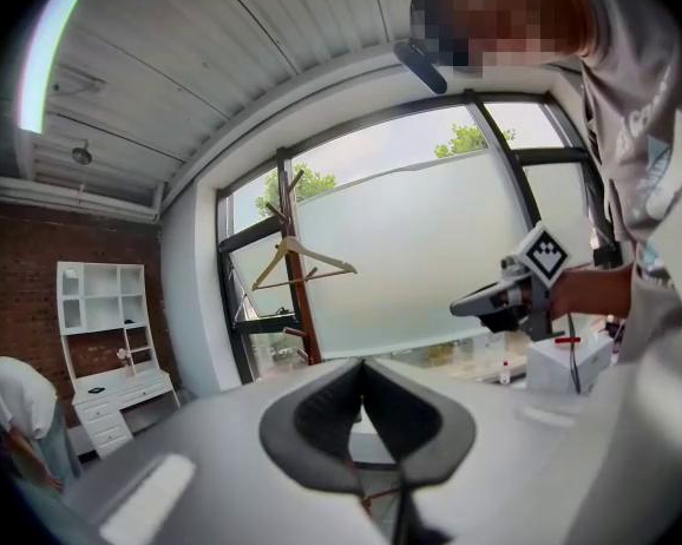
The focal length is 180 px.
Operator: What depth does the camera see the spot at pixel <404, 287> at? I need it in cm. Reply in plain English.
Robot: Measured from the camera, the spot at pixel <404, 287> is 115 cm away.
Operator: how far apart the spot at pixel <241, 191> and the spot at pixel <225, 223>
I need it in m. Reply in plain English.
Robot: The straight-line distance between the spot at pixel <241, 191> and the spot at pixel <225, 223> is 0.40 m.
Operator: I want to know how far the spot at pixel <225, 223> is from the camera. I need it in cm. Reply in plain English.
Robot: Seen from the camera, the spot at pixel <225, 223> lies at a depth of 180 cm.
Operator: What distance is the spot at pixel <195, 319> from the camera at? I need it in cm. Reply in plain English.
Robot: Measured from the camera, the spot at pixel <195, 319> is 144 cm away.
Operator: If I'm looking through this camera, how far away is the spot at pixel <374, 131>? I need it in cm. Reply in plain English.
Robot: Relative to the camera, the spot at pixel <374, 131> sits at a depth of 123 cm.
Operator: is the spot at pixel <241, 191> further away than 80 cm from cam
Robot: Yes
